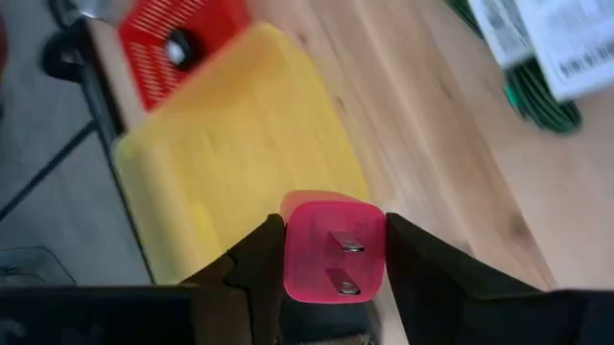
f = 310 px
Question: Of the spot at (398, 189) and the spot at (527, 86), which has the smaller depth?
Answer: the spot at (527, 86)

Question: Of the spot at (323, 65) and the spot at (595, 139), which has the smaller depth?
Answer: the spot at (595, 139)

Question: Of the spot at (344, 121) and the spot at (53, 96), which has the smaller depth?
Answer: the spot at (344, 121)

Question: From this vantage point, how far off is the spot at (303, 90)?
Answer: roughly 12.3 inches

Question: how far apart the spot at (527, 86) and the spot at (323, 65)
Answer: roughly 6.6 inches

Question: how far away is the spot at (53, 96) from the spot at (303, 90)
Answer: roughly 102.2 inches

